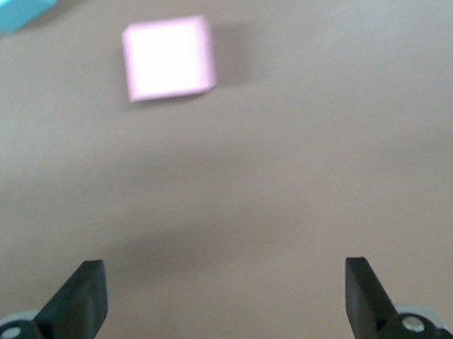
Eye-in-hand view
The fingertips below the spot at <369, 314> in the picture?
No
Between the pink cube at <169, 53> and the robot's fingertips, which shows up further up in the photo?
The pink cube at <169, 53>
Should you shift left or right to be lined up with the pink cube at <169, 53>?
Left
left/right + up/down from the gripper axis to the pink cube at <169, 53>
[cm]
5.7 centimetres to the left / 9.0 centimetres up
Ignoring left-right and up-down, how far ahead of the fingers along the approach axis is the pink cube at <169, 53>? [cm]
Approximately 18.4 centimetres
